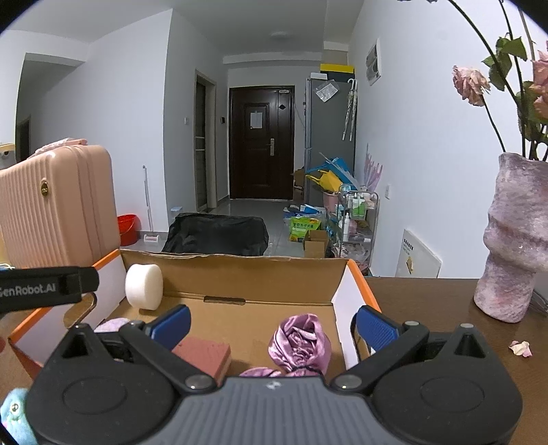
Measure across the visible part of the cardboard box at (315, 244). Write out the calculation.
True size ≈ 20.1 cm
Edges: (303, 244), (328, 244)
Size in pixels = 328 − 303 = 25 px
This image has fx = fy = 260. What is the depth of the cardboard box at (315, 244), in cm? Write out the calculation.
Depth = focal length × true size / size in pixels = 260 × 20.1 / 25 = 209.0 cm
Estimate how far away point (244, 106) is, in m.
4.118
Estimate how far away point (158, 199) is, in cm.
256.3
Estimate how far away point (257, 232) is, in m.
1.098
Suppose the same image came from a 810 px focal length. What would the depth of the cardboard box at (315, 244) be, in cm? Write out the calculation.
Depth = focal length × true size / size in pixels = 810 × 20.1 / 25 = 651.2 cm
